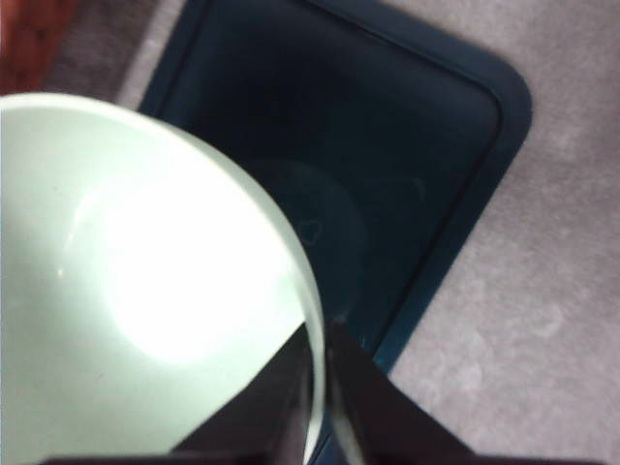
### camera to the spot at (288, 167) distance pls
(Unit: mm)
It's about 201 millimeters away.

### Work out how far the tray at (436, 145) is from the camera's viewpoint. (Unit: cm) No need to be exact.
Roughly 19 centimeters from the viewpoint.

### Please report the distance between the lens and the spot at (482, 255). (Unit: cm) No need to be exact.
It's 19 centimeters away.

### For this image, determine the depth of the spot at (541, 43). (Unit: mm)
The spot at (541, 43) sits about 184 millimeters away.

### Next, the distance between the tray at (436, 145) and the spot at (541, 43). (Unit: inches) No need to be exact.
Close to 2 inches.

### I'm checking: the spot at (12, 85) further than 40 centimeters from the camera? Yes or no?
no

